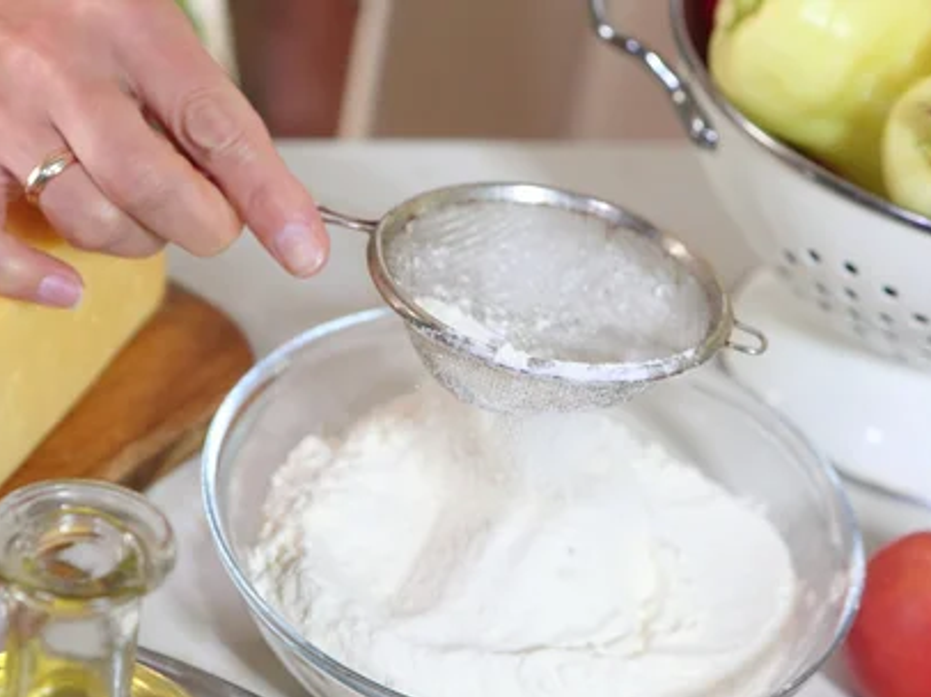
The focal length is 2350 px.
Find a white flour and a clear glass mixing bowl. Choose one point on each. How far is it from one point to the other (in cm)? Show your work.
White flour: at (528, 569), depth ≈ 71.1 cm
Clear glass mixing bowl: at (666, 411), depth ≈ 83.8 cm
Gap across the image ≈ 7.2 cm
Depth gap = 83.8 − 71.1 = 12.7 cm
Total distance = √(gap across the image² + depth gap²) = √(7.2² + 12.7²) = 14.6 cm
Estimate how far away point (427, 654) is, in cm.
68.5
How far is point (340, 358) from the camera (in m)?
0.807
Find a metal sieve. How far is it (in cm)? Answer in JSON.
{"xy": [544, 294], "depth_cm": 77.9}
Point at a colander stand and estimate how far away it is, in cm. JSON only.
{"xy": [929, 411], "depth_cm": 82.4}
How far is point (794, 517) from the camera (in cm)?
78.9
